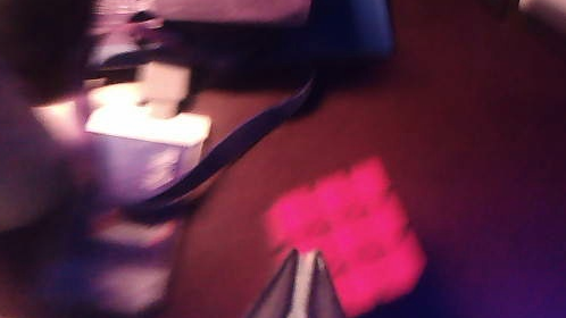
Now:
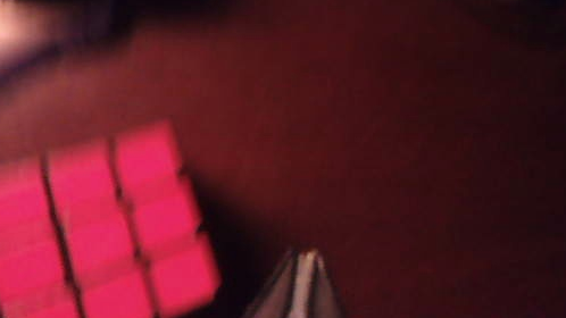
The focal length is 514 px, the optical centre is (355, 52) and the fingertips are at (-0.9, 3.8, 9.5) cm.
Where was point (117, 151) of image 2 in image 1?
[348, 173]
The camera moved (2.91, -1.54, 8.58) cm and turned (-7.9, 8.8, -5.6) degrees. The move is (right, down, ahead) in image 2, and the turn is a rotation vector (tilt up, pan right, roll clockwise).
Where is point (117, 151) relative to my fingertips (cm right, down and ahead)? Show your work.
Match in image 1: (348, 173)
Lens distortion: small
Corrected for the turn = (348, 173) rotated by (7.9, -8.8, 5.6) degrees = (261, 96)
Shift in x = 261 − 117 = 144 px
Pixels from centre = 261 − 355 = -94 px
Depth = (focal length × move right − pixels from centre × move ahead) / shift = (514 × 2.91 − (-94) × 8.58) / 144 = (1495.74 − (-806.52)) / 144 = 2302.26 / 144 = 16.0 cm
Right of the camera = (x − centre x) × depth / focal length = (117 − 355) × 16.0 / 514 = -7.4 cm
Down from the camera = (y − centre y) × depth / focal length = (151 − 52) × 16.0 / 514 = 3.1 cm
Offset = (right, down, depth) − fingertips = (-7.4, 3.1, 16.0) − (-0.9, 3.8, 9.5) = (-6.5, -0.7, 6.5) cm
Is that point where the fingertips would close? no
